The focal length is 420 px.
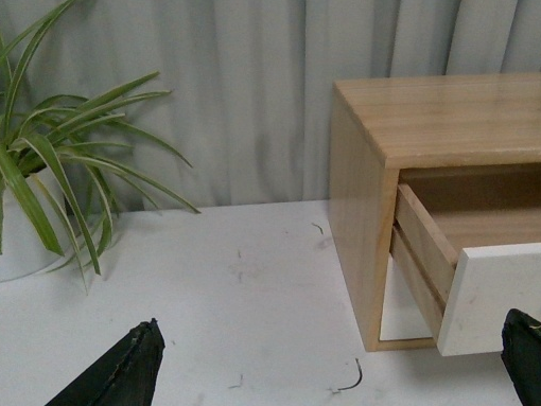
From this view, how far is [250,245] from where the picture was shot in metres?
0.588

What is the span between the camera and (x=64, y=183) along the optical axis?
461 millimetres

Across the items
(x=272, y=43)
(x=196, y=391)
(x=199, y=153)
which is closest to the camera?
(x=196, y=391)

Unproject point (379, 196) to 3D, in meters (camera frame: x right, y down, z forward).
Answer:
(0.085, -0.005, 0.331)

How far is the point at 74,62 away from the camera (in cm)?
57.2

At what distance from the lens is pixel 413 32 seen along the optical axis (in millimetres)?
557

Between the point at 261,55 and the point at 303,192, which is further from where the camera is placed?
the point at 303,192

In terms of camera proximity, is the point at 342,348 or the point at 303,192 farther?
the point at 303,192

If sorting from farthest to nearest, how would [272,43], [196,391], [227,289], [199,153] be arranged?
[199,153], [272,43], [227,289], [196,391]

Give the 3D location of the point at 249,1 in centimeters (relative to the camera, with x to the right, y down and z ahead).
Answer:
(-2.5, -25.0, 53.8)

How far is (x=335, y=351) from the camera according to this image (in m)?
0.416

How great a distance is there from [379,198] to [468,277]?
11.6cm

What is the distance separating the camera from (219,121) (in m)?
0.622

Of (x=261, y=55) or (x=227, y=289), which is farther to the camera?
(x=261, y=55)

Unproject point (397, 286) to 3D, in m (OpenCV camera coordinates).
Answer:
(0.113, 0.074, 0.369)

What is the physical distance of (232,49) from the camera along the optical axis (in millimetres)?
563

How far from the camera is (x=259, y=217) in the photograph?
0.655 metres

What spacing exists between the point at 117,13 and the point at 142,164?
20.5 cm

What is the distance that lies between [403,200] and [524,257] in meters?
0.109

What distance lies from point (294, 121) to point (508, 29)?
0.303 m

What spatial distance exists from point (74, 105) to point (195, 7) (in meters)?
0.212

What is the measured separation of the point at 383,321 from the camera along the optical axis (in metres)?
0.390

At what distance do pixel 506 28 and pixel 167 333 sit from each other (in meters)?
0.563
